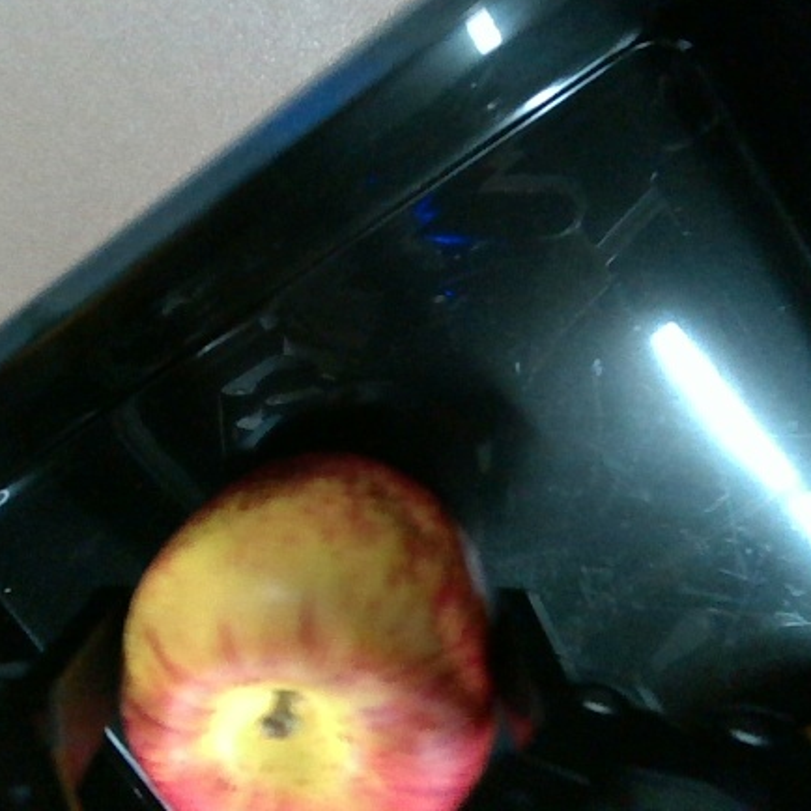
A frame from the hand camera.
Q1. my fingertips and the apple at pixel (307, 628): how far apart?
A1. 5 cm

